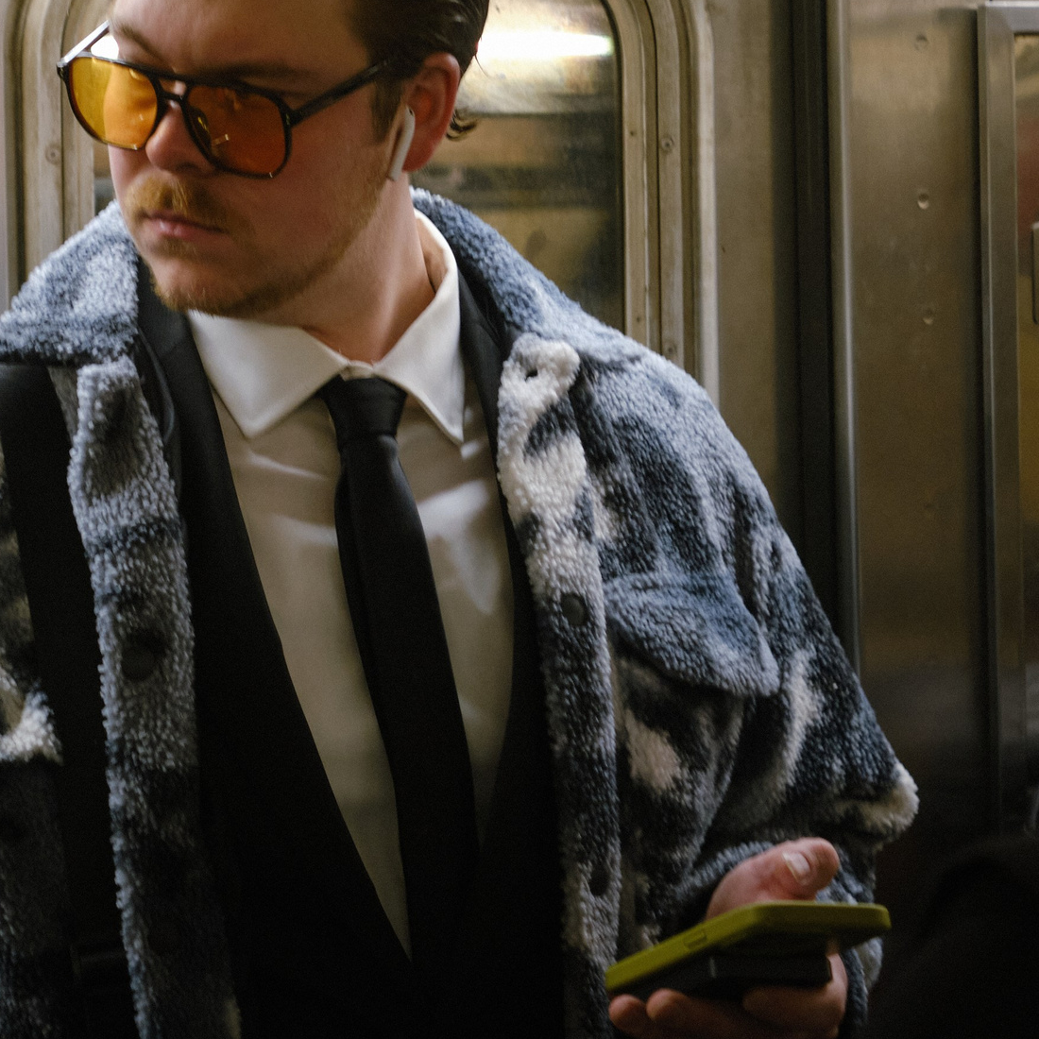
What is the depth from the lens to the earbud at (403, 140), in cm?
136.2
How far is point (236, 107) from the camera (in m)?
1.357
